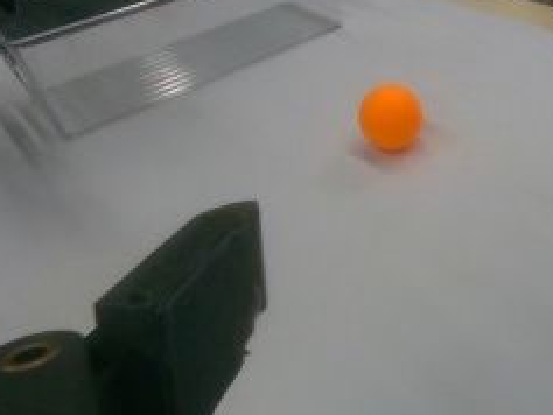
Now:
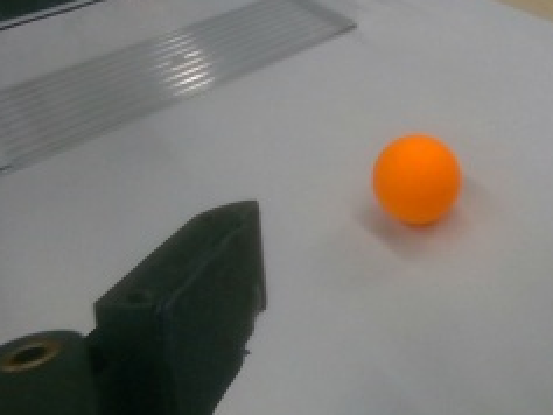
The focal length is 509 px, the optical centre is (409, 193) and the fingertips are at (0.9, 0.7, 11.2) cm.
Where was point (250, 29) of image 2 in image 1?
[258, 29]
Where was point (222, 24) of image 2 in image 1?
[237, 24]
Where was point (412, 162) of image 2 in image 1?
[386, 101]
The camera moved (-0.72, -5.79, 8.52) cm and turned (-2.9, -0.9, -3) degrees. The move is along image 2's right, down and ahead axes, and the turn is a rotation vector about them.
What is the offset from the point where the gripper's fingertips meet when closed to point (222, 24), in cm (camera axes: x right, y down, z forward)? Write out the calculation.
Match in image 1: (237, 24)
Lens distortion: small
Corrected for the turn = (237, 24) rotated by (2.9, 0.9, 3) degrees = (253, -13)
Shift in y = -13 - 24 = -37 px
Pixels from centre = -13 - 193 = -206 px
Depth = (focal length * move down - pixels from centre * move ahead) / shift = (509 * (-5.79) - (-206) * 8.52) / (-37) = (-2947.11 - (-1755.12)) / (-37) = -1191.99 / (-37) = 32.2 cm
Right of the camera = (x - centre x) * depth / focal length = (222 - 409) * 32.2 / 509 = -11.8 cm
Down from the camera = (y - centre y) * depth / focal length = (24 - 193) * 32.2 / 509 = -10.7 cm
Offset = (right, down, depth) - fingertips = (-11.8, -10.7, 32.2) - (0.9, 0.7, 11.2) = (-12.7, -11.4, 21.0) cm
Between the fingers? no
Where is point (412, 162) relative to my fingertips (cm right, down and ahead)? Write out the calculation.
Match in image 1: (386, 101)
Lens distortion: small
Corrected for the turn = (386, 101) rotated by (2.9, 0.9, 3) degrees = (399, 73)
Shift in y = 73 - 162 = -89 px
Pixels from centre = 73 - 193 = -120 px
Depth = (focal length * move down - pixels from centre * move ahead) / shift = (509 * (-5.79) - (-120) * 8.52) / (-89) = (-2947.11 - (-1022.4)) / (-89) = -1924.71 / (-89) = 21.6 cm
Right of the camera = (x - centre x) * depth / focal length = (412 - 409) * 21.6 / 509 = 0.1 cm
Down from the camera = (y - centre y) * depth / focal length = (162 - 193) * 21.6 / 509 = -1.3 cm
Offset = (right, down, depth) - fingertips = (0.1, -1.3, 21.6) - (0.9, 0.7, 11.2) = (-0.8, -2.0, 10.4) cm
Between the fingers? no
